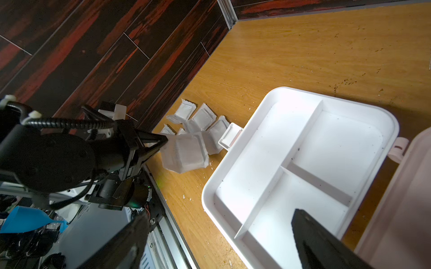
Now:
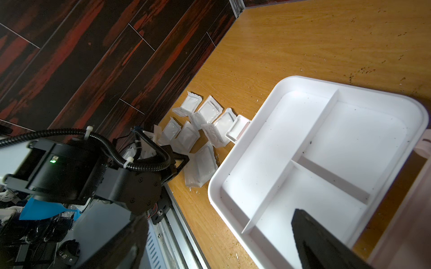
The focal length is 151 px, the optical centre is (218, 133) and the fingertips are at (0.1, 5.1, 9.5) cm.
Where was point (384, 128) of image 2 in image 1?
[363, 135]
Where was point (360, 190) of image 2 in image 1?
[344, 193]
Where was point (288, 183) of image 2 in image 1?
[278, 188]
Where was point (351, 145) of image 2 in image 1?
[335, 152]
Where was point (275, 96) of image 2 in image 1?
[265, 106]
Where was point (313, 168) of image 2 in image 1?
[301, 173]
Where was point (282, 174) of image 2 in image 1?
[273, 179]
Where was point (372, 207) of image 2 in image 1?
[353, 209]
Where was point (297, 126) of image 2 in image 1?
[285, 134]
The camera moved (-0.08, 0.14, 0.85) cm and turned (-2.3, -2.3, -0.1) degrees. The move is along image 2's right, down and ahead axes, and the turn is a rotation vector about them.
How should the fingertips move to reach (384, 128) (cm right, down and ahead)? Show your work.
In image 1: (363, 135)
Lens distortion: small
Corrected for the turn = (363, 135) rotated by (2.3, 2.3, 0.1) degrees = (375, 129)
Parallax in x = 375 - 384 = -9 px, too small to triangulate
Estimated depth ≈ 15.8 cm
Right of the camera = (x - centre x) · depth / focal length = (384 - 218) · 15.8 / 151 = 17.4 cm
Down from the camera = (y - centre y) · depth / focal length = (128 - 133) · 15.8 / 151 = -0.5 cm
From the fingertips = (right, down, depth) - fingertips = (17.4, -0.5, 15.8) - (0.1, 5.1, 9.5) = (17.3, -5.6, 6.3) cm
Would the fingertips close on that exact spot? no
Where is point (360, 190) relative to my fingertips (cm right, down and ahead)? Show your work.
In image 1: (344, 193)
Lens distortion: small
Corrected for the turn = (344, 193) rotated by (2.3, 2.3, 0.1) degrees = (352, 188)
Parallax in x = 352 - 360 = -8 px, too small to triangulate
Estimated depth ≈ 15.1 cm
Right of the camera ≈ 14.3 cm
Down from the camera ≈ 5.3 cm
From the fingertips = (right, down, depth) - fingertips = (14.3, 5.3, 15.1) - (0.1, 5.1, 9.5) = (14.2, 0.2, 5.6) cm
Would the fingertips close on that exact spot? no
